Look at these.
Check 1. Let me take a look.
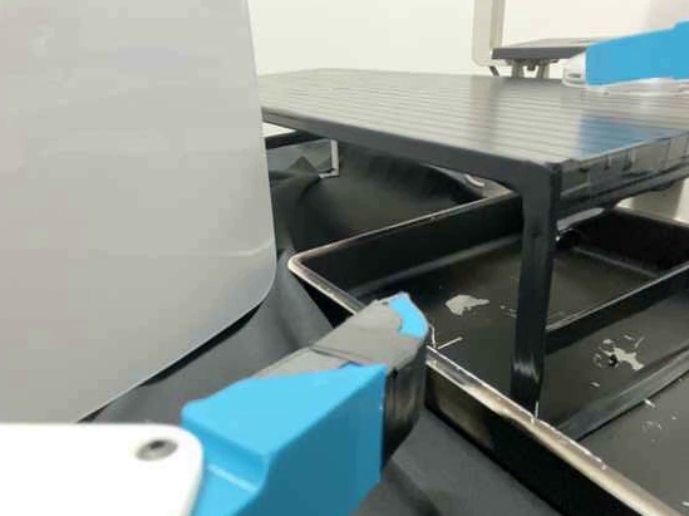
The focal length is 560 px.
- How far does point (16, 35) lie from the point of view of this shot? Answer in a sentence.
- The estimated depth of point (16, 35) from the camera is 25.3 centimeters.
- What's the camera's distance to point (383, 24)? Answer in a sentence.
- From where the picture was taken, point (383, 24) is about 95.4 centimeters away.
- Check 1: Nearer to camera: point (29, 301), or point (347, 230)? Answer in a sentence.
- Between point (29, 301) and point (347, 230), the one more in the foreground is point (29, 301).
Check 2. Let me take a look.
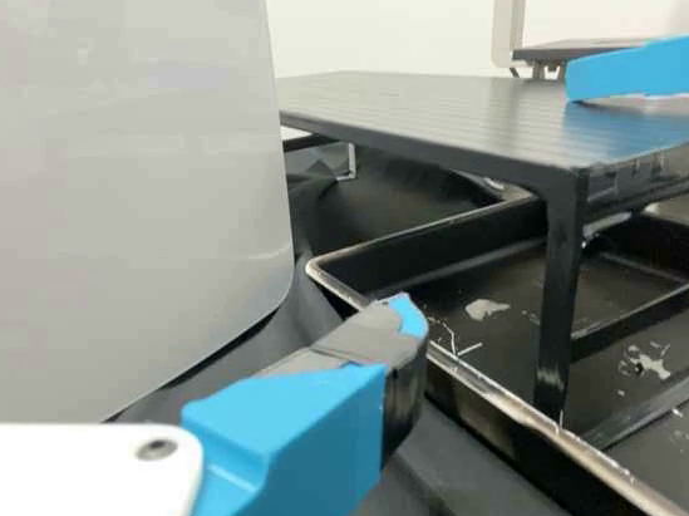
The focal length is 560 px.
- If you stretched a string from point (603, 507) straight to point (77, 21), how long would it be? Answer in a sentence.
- The direct distance between point (603, 507) and point (77, 21) works out to 31.7 centimeters.
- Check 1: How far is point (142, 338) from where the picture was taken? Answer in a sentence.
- From where the picture was taken, point (142, 338) is about 34.8 centimeters away.
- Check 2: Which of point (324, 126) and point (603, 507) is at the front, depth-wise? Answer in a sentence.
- Looking at point (324, 126) and point (603, 507), what sits nearer the lens is point (603, 507).
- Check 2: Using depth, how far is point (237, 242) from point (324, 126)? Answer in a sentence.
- A string stretched from point (237, 242) to point (324, 126) would measure 10.2 centimeters.
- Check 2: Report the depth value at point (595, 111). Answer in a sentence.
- The distance between the camera and point (595, 111) comes out to 34.2 centimeters.
